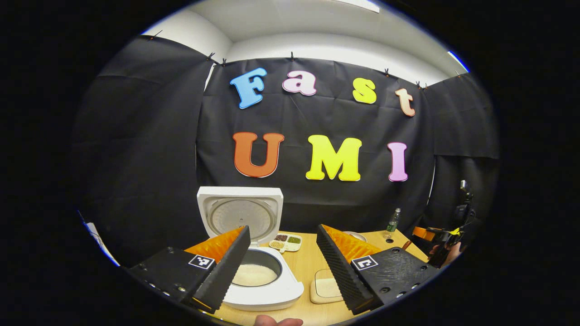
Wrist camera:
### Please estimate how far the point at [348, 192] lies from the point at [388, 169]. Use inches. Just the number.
12.4

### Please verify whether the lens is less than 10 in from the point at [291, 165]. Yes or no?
no

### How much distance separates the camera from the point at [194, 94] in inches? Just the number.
26.2

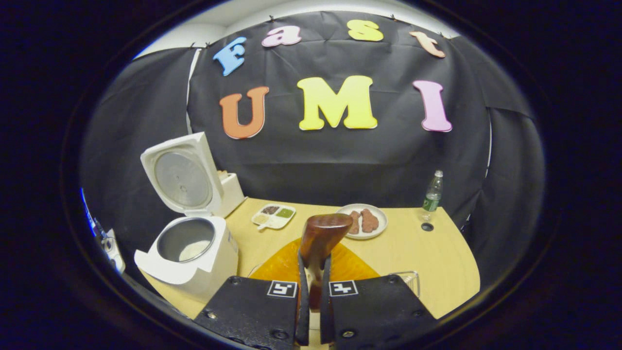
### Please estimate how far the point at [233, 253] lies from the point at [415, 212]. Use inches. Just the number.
26.5

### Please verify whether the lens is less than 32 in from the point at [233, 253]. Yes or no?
yes

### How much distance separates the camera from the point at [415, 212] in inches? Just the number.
21.0

